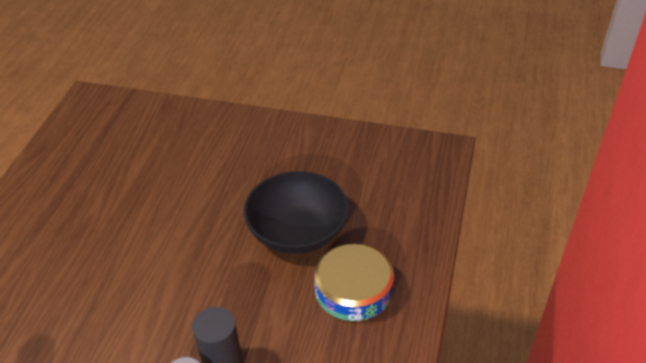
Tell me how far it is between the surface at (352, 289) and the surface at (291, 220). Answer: 0.15 m
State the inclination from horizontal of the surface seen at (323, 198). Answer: 49 degrees
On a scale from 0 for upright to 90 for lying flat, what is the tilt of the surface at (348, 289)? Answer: 90 degrees
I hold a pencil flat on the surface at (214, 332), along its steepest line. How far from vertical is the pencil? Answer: 90 degrees
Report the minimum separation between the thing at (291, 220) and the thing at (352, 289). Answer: 0.01 m
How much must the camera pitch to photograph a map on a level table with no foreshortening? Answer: 46 degrees
